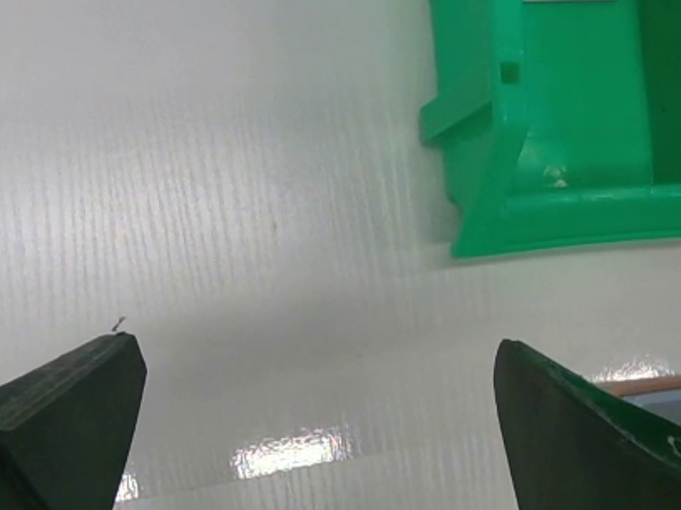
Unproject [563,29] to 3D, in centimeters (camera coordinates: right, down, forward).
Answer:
(9.7, -9.9, 28.9)

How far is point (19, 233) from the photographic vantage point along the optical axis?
243 millimetres

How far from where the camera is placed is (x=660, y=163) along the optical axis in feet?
0.948

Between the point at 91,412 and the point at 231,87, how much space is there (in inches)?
6.76

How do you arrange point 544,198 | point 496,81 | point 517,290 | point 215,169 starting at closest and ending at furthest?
point 496,81, point 544,198, point 215,169, point 517,290

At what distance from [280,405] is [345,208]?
0.084m

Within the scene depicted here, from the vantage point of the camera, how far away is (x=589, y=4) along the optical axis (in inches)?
11.49

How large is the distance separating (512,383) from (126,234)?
0.556 feet

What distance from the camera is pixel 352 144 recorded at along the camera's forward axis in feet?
0.884

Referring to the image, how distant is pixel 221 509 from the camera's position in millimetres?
253

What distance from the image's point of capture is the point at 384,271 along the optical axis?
27.0 centimetres

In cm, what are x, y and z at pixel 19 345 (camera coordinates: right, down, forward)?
(-12.0, 3.4, 24.1)

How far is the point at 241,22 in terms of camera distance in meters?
0.263

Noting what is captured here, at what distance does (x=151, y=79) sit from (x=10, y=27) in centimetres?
5.4

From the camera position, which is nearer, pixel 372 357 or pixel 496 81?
pixel 496 81

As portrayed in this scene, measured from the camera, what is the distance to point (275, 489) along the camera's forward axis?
25.7cm

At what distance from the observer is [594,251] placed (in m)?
0.290

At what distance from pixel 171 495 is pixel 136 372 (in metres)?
0.127

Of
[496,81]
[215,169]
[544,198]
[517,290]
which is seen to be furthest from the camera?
[517,290]

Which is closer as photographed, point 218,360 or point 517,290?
point 218,360

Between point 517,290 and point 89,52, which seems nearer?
point 89,52

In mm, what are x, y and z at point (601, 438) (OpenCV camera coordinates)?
(35, 25, 87)

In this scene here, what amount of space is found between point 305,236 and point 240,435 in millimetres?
83
